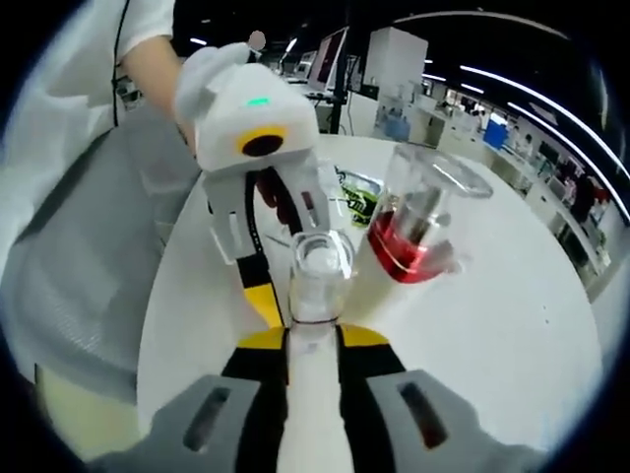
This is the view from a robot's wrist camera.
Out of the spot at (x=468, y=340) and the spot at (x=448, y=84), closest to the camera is the spot at (x=468, y=340).
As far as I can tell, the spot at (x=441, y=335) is 17cm from the camera.
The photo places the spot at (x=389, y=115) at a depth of 307cm.
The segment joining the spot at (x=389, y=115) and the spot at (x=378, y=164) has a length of 347cm.
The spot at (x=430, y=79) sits 344cm from the camera.
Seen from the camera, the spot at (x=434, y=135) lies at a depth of 293cm.
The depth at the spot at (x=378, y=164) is 46cm.
